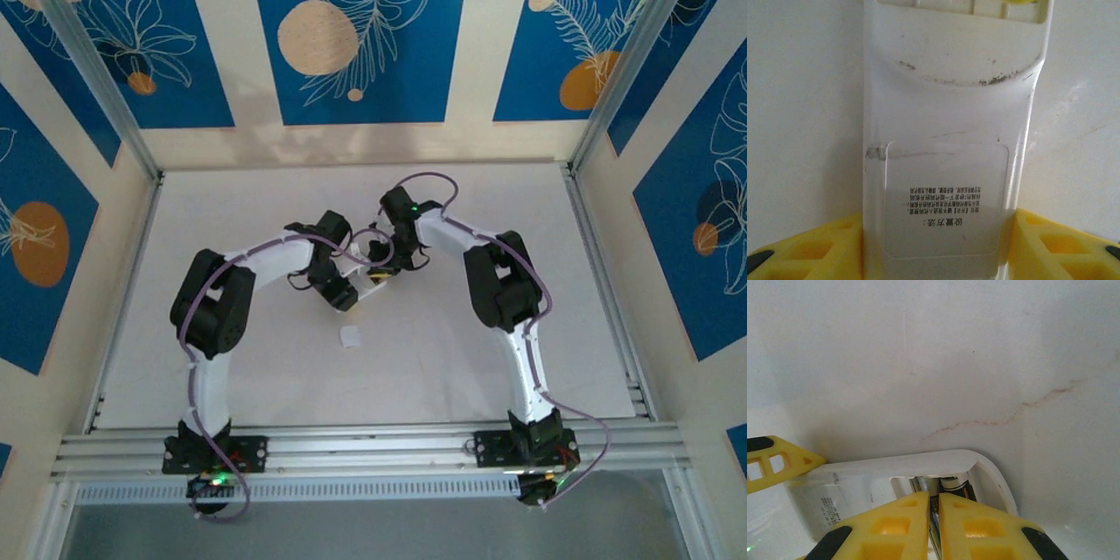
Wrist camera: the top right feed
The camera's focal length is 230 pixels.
Estimate the camera's range to the remote control near (951, 87).
a) 3.5 cm
b) 6.6 cm
b
I'm wondering how far the spot at pixel (1093, 237) is from the remote control near (951, 87).
a) 6.3 cm
b) 4.2 cm
a
The spot at pixel (1012, 227) from the spot at pixel (1013, 11), distance?
a) 4.5 cm
b) 6.9 cm
c) 10.4 cm
b
Who is nearer to the camera, the spot at pixel (1022, 37) or the spot at pixel (1053, 141)?
a) the spot at pixel (1053, 141)
b) the spot at pixel (1022, 37)
b
At what distance from the camera does the spot at pixel (1012, 227) appear?
a) 8.0 cm
b) 3.9 cm
a
